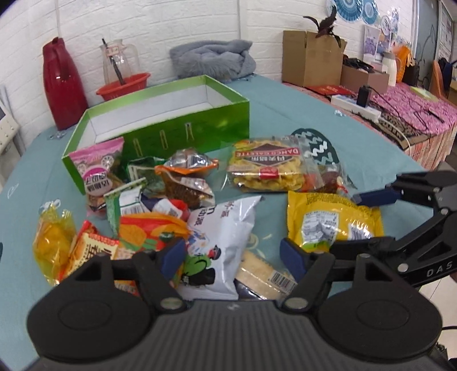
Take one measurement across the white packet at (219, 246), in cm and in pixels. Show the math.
Real span ≈ 4.4 cm
Opposite edges: (188, 239), (242, 252)
Apparent span = √((242 - 188)² + (252 - 239)²) = 56 px
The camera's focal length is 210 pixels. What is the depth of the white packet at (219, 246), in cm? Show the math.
Distance = focal length × real span / apparent span = 210 × 4.4 / 56 = 16.5 cm
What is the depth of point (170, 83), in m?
0.397
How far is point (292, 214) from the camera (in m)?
0.197
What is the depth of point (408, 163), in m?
0.284
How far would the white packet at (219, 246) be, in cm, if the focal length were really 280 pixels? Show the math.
Distance = focal length × real span / apparent span = 280 × 4.4 / 56 = 22.0 cm
